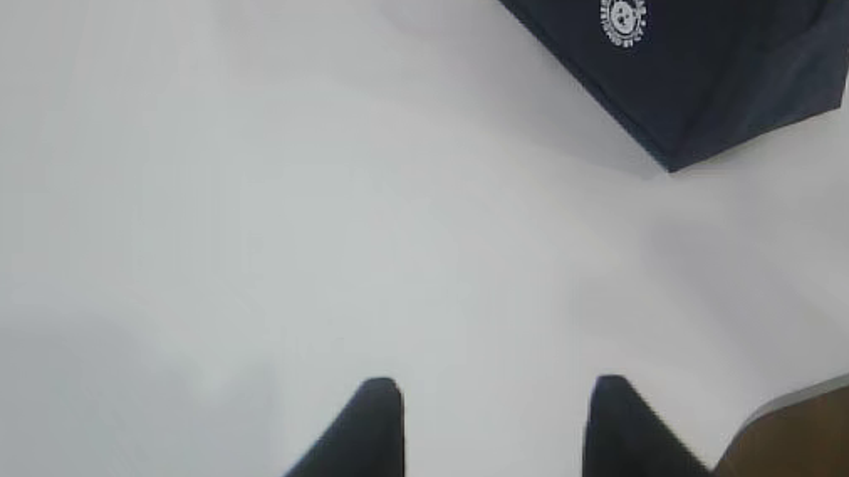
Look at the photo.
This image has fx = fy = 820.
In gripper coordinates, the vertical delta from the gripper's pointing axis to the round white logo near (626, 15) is 20 millimeters up.
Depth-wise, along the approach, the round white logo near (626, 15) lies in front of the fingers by 339 millimeters.
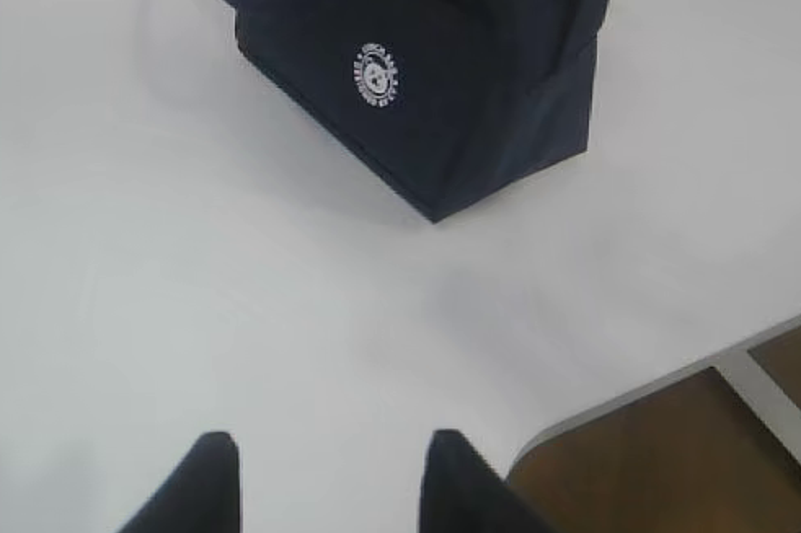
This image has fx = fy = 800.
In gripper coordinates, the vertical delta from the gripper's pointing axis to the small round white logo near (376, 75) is 21 millimeters up.
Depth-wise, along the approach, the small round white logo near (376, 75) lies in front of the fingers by 350 millimeters.
